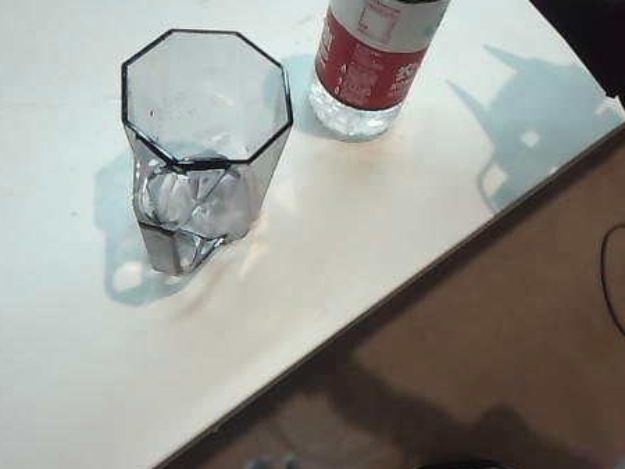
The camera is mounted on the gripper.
- Find a mug. Give the pixel, then the depth in cm. It may not be in the frame, in which case answer "not visible".
= 203,147, 40.2 centimeters
- Depth of the spot at 468,24 from the viewer? Measure in cm. Digits only.
= 49.2
- How far does the spot at 281,75 lie from the point of view of this shot? Measure in cm. Digits only.
= 31.3
- Let me know whether the bottle is farther from the camera than 60 centimeters. Reply YES or NO. It may not be in the frame, in which case answer "not visible".
= NO
